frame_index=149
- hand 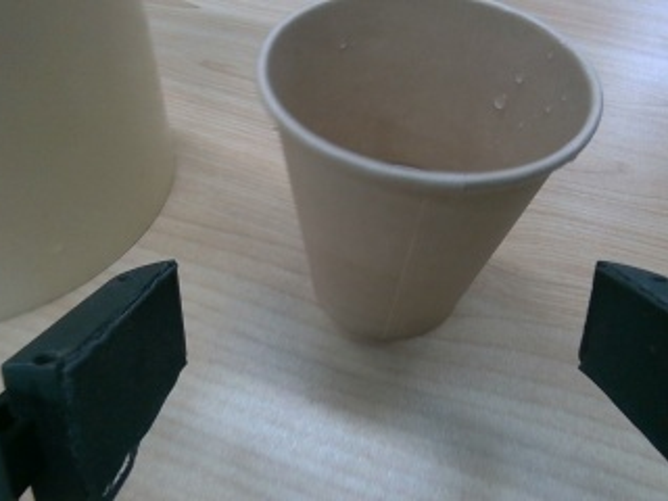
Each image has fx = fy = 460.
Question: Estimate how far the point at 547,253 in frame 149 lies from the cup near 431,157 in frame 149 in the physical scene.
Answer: About 6.1cm.

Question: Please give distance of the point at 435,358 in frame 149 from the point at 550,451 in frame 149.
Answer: About 4.1cm.

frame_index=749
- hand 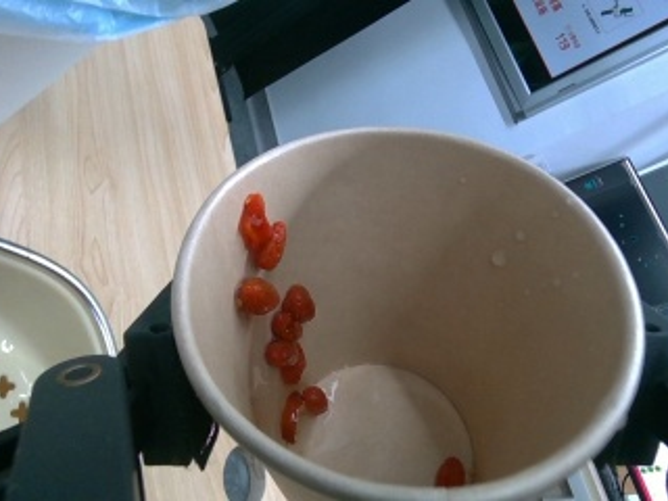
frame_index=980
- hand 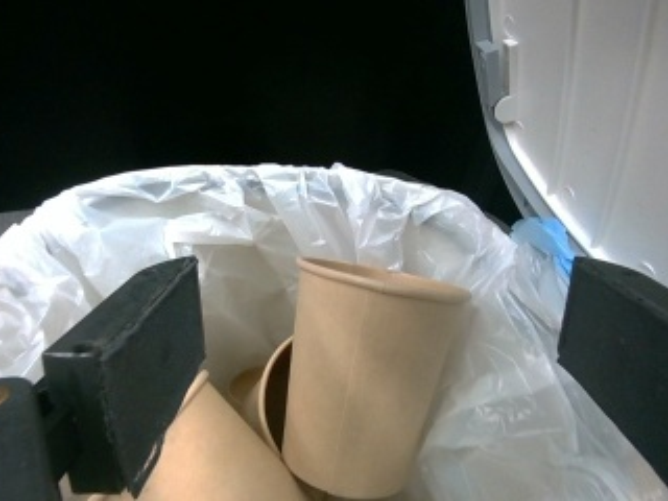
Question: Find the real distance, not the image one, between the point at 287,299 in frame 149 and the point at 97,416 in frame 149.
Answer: About 9.5cm.

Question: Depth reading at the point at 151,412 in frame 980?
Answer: About 7.4cm.

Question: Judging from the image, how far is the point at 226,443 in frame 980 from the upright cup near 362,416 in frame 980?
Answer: About 4.9cm.

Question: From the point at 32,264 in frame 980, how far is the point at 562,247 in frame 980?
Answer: About 19.2cm.

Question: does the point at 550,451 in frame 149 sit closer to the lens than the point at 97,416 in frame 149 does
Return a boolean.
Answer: False

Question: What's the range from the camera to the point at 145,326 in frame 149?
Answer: About 7.5cm.

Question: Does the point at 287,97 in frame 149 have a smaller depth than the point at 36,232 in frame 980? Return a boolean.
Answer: True

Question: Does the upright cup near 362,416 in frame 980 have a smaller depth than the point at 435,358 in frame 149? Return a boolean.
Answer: False

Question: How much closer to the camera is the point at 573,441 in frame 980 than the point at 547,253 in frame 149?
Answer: 2.7cm.

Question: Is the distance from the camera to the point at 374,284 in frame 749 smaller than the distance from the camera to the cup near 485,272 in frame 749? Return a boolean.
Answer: False

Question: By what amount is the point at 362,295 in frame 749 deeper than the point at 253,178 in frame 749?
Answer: About 4.1cm.

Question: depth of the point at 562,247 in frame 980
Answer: About 16.7cm.

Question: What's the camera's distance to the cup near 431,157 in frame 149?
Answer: About 15.2cm.

